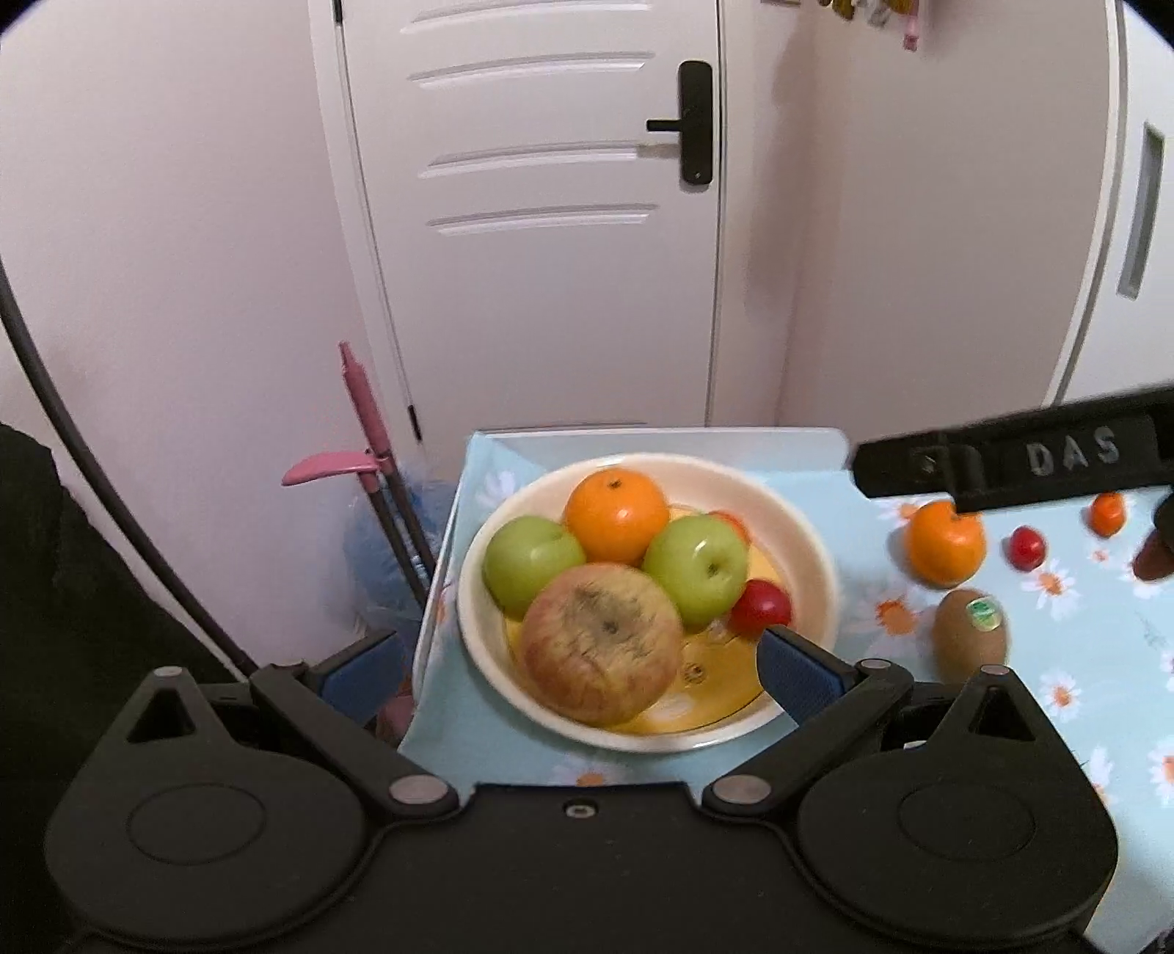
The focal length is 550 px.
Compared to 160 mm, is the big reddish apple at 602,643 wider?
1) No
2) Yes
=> 1) No
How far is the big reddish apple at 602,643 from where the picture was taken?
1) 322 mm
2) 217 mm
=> 2) 217 mm
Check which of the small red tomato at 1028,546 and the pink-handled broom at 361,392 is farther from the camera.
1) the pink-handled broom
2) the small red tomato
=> 1) the pink-handled broom
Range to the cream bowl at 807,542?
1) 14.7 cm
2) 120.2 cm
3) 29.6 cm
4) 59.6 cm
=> 3) 29.6 cm
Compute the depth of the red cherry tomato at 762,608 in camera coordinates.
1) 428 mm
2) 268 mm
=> 2) 268 mm
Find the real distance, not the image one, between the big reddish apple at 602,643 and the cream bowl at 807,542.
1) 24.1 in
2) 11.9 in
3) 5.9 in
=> 3) 5.9 in
